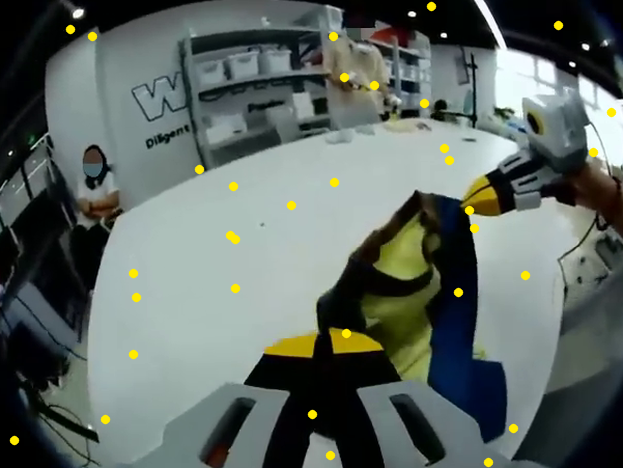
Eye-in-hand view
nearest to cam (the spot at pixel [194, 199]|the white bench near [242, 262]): white bench near [242, 262]
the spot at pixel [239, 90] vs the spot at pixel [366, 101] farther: spot at pixel [239, 90]
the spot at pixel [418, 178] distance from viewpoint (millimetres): 575
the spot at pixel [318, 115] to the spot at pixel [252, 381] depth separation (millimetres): 2213
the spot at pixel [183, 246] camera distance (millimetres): 441
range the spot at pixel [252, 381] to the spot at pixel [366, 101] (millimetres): 1675
